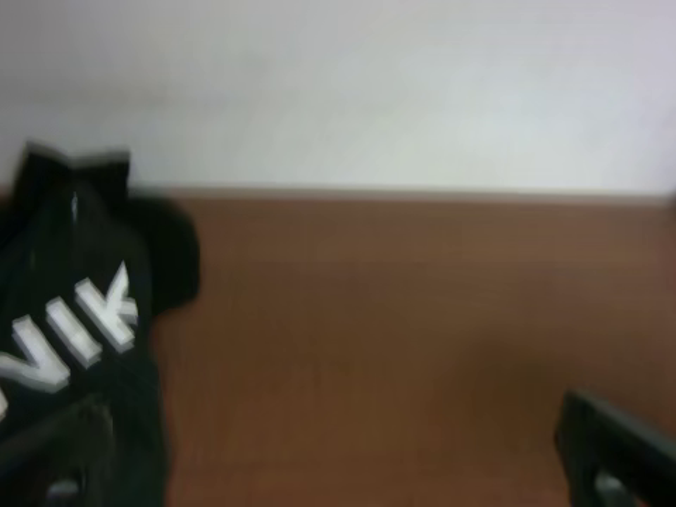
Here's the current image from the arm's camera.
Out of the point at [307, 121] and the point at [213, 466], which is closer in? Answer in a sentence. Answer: The point at [213, 466] is the nearer one.
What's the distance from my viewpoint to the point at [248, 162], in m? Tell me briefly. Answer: Estimated at 0.611 m.
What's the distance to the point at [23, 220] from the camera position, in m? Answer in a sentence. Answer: It's about 0.527 m away.
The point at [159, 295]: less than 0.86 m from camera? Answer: Yep.
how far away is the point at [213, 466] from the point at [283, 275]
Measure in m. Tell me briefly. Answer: roughly 0.217 m
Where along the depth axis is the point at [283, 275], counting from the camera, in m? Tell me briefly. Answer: 0.509 m or so.
